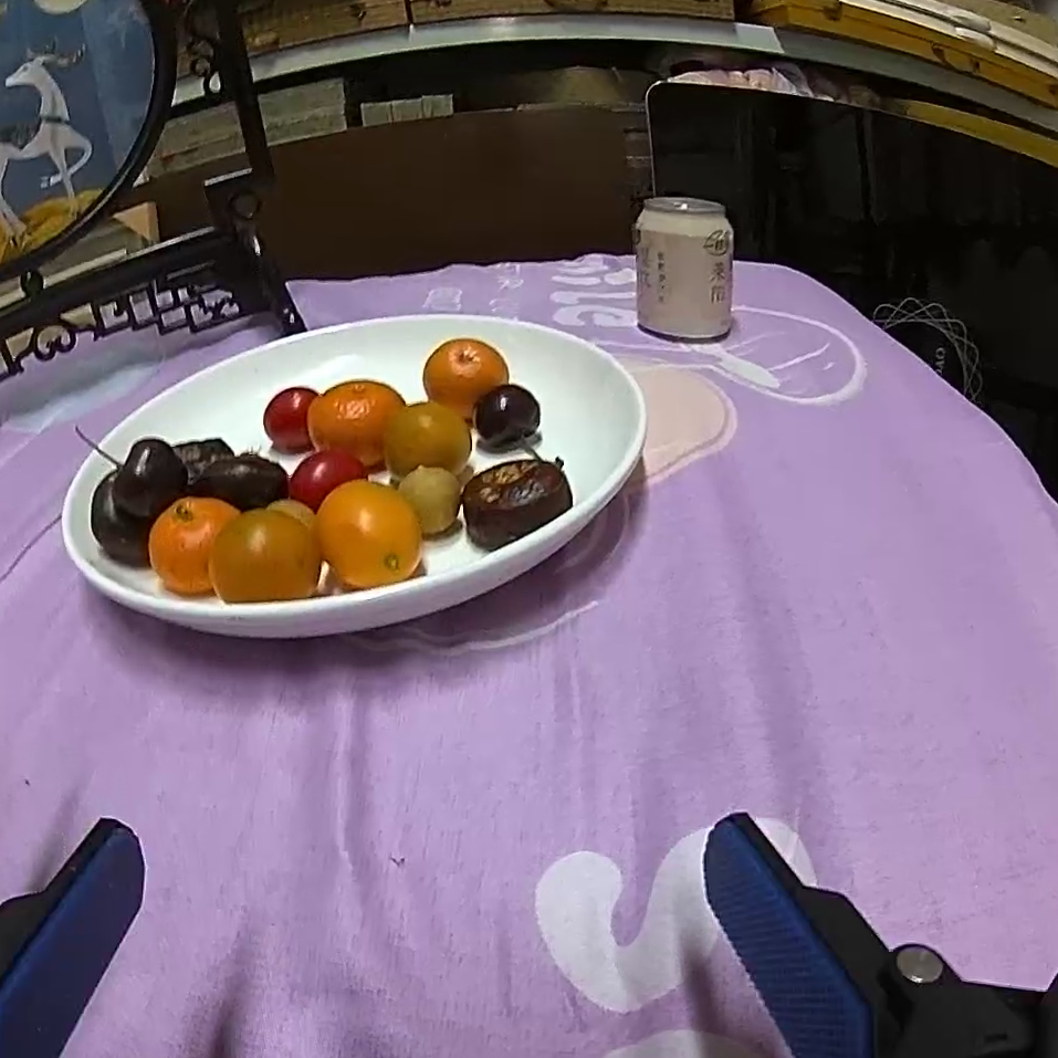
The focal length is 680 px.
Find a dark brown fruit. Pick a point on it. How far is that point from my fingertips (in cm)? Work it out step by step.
Where the fingertips would meet: pixel (435, 818), depth: about 12.9 cm
Dark brown fruit: pixel (507, 499), depth: about 22.9 cm
Forward = object depth - fingertip depth = 22.9 - 12.9 = 10.0 cm
Right of the fingertips: about 2.5 cm
Down from the fingertips: about -8.1 cm
Total distance = sqrt(forward^2 + right^2 + down^2) = sqrt(10.0^2 + 2.5^2 + (-8.1)^2) = 13.1 cm
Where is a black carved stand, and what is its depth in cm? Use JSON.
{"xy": [201, 280], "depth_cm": 46.7}
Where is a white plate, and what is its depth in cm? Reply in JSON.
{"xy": [594, 409], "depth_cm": 28.8}
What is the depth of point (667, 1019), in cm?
12.6
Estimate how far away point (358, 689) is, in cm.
21.3
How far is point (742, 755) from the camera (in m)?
0.171
